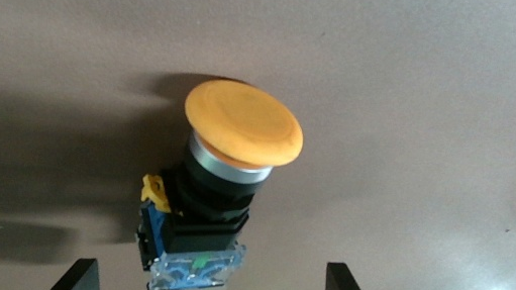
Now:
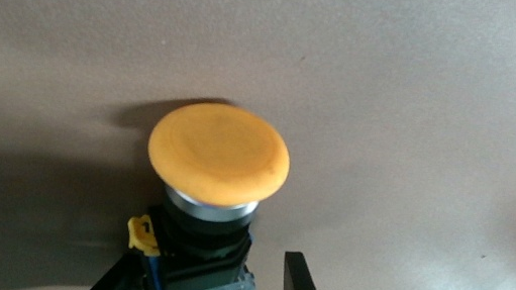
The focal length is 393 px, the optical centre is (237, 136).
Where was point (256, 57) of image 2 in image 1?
[281, 33]
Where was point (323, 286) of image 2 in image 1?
[346, 254]
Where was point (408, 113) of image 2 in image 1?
[425, 85]
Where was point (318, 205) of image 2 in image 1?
[340, 174]
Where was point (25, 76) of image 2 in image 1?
[82, 54]
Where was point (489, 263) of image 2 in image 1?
[513, 237]
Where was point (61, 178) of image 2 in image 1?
[110, 145]
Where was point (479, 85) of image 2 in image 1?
[495, 57]
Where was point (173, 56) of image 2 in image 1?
[206, 34]
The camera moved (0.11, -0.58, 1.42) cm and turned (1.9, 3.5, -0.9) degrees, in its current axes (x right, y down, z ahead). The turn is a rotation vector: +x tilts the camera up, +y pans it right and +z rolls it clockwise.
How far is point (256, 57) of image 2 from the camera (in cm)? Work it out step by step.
Match in image 1: (281, 33)
Lens distortion: small
Without the rotation = (281, 33) rotated by (-1.9, -3.5, 0.9) degrees = (258, 48)
Disparity in y = 48 - 57 = -9 px, too small to triangulate
Depth by eye ≈ 11.8 cm
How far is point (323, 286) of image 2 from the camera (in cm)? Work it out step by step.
Match in image 1: (346, 254)
Lens distortion: small
Without the rotation = (346, 254) rotated by (-1.9, -3.5, 0.9) degrees = (320, 268)
Disparity in y = 268 - 286 = -18 px
Pixels from centre = 268 - 136 = 132 px
Depth = (focal length × move down - pixels from centre × move ahead) / disparity = (393 × (-0.58) - 132 × 1.42) / (-18) = (-227.94 - 187.44) / (-18) = -415.38 / (-18) = 23.1 cm
